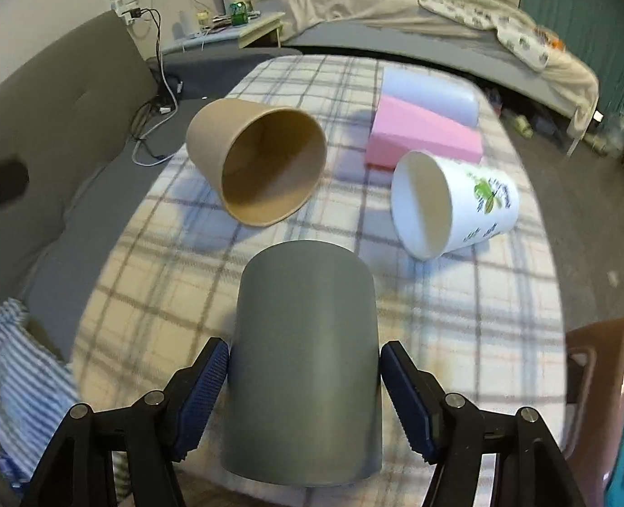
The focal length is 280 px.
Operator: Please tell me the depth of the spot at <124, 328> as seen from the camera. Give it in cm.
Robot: Approximately 17.0 cm.
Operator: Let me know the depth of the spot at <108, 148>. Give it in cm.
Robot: Approximately 62.1 cm.
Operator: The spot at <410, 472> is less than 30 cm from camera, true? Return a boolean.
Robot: True
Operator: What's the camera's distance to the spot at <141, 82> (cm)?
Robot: Approximately 66.5 cm.
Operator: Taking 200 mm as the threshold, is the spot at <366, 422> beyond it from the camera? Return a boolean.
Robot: False
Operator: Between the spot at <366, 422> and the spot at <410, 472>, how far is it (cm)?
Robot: Approximately 7.9 cm.
